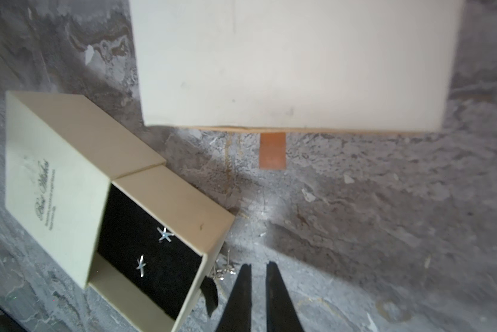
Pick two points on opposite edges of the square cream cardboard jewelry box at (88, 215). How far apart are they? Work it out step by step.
True size ≈ 8.5 cm
Edges: (54, 259), (145, 143)
Apparent size = √((145 − 54)² + (259 − 143)²) = 147 px
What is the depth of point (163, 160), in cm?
12.3
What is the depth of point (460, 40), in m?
0.069
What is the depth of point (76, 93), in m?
0.142
